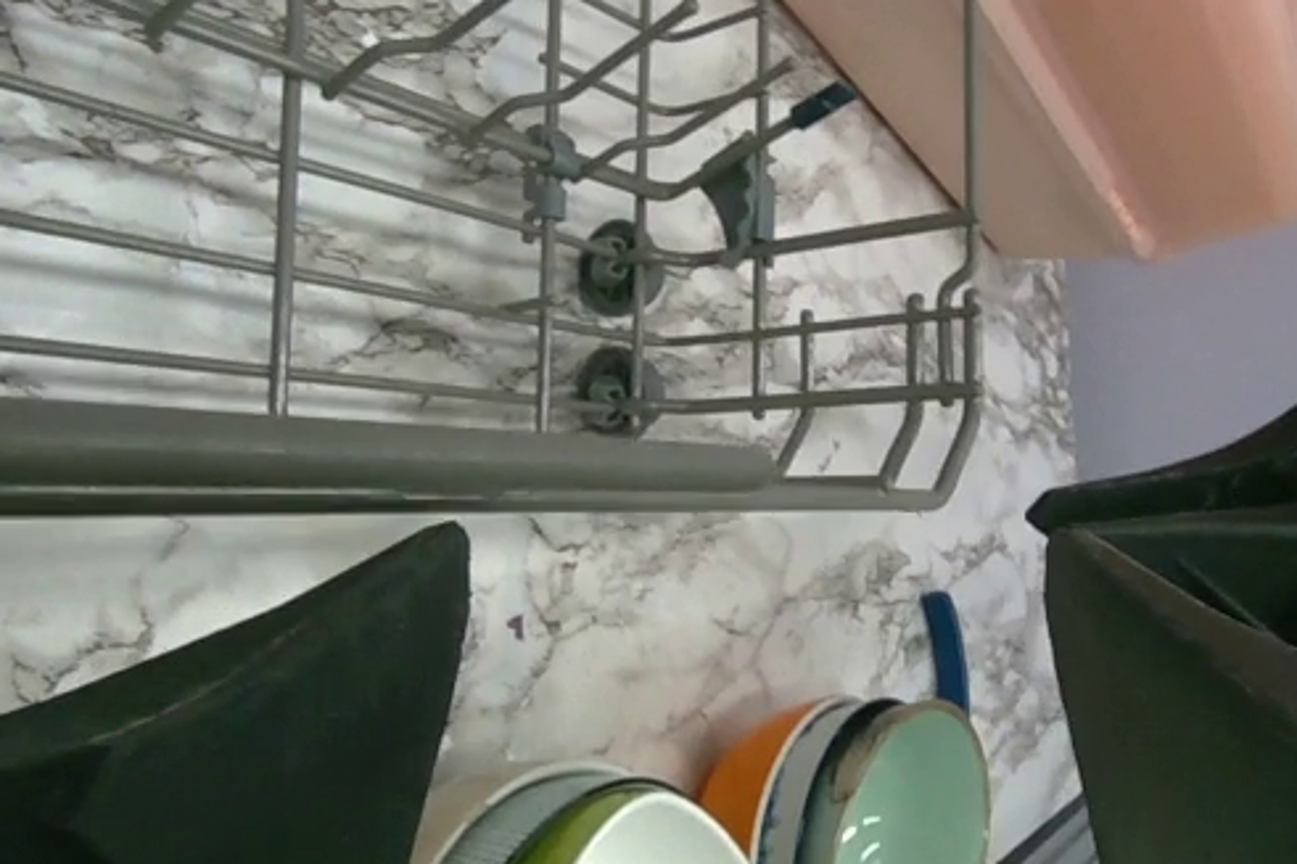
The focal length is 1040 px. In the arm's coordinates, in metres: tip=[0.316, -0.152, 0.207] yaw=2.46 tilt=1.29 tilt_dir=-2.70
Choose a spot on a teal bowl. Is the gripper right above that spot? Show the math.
Teal bowl: pixel (902, 801)
Where the gripper would land: (120, 570)
Error right in the picture: about 0.281 m
Error up in the picture: about -0.090 m
Picture right, in the arm's axes = (cos(yaw), sin(yaw)) = (cos(2.46), sin(2.46)) = (-0.777, 0.630)
Picture up, in the arm's axes = (-sin(yaw), cos(yaw)) = (-0.630, -0.777)
Move = error right * picture right + error up * picture up = 0.281 * (-0.777, 0.630) + (-0.090) * (-0.630, -0.777) = (-0.162, 0.247) m
New position = tip + move = (0.316, -0.152) + (-0.162, 0.247) = (0.154, 0.095) m
Length of the move = sqrt((-0.162)^2 + 0.247^2) = 0.295 m
Lined up (within 0.02 m)? 0.295 >= 0.02, so no
